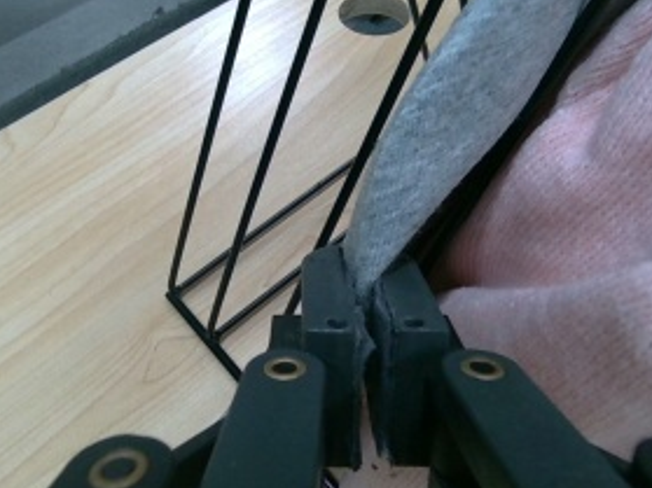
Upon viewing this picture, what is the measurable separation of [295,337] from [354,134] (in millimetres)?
218

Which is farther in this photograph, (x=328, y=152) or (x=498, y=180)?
(x=328, y=152)

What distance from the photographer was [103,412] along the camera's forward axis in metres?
0.206

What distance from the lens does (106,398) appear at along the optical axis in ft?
0.687

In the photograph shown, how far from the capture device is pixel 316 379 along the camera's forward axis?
69mm

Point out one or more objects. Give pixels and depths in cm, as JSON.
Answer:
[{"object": "pink cloth", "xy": [650, 213], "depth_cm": 9.1}]

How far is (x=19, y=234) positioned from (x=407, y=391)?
24.3 centimetres

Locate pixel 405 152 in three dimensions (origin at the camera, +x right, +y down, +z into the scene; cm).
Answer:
(1.4, -1.7, 9.5)

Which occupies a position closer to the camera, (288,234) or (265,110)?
(288,234)

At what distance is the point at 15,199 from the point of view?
26.5cm

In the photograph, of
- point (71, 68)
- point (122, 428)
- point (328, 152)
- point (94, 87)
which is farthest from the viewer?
point (71, 68)

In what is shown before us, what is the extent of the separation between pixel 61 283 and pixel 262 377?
0.207m

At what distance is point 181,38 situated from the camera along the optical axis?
33.8 centimetres

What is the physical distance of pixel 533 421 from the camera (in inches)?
2.40

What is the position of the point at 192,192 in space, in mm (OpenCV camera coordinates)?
(-54, -21, 203)

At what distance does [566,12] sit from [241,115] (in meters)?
0.227

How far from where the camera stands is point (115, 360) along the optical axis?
21.8 centimetres

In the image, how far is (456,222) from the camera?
0.368 feet
